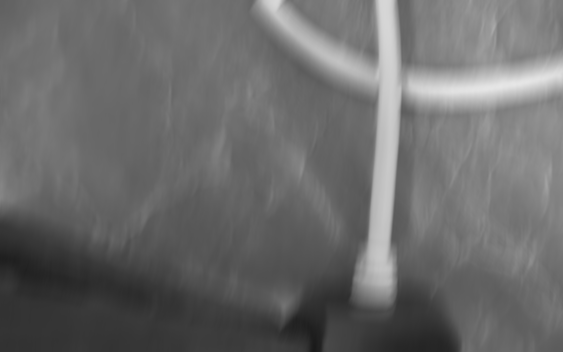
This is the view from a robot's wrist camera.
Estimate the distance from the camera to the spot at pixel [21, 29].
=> Around 0.170 metres.
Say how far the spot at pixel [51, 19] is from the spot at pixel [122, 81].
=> Around 0.032 metres.
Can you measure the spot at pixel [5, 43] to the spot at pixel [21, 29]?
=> Around 0.007 metres.
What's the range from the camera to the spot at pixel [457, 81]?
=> Around 0.124 metres.
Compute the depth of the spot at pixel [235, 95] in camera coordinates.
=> Around 0.148 metres.
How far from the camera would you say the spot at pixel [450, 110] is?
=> Around 0.128 metres.
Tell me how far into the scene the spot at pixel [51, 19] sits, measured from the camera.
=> Around 0.168 metres.
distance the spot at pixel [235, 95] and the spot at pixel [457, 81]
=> Around 0.075 metres.
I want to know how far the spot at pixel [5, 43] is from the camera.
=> Around 0.171 metres.
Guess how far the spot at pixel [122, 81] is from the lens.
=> Around 0.159 metres.
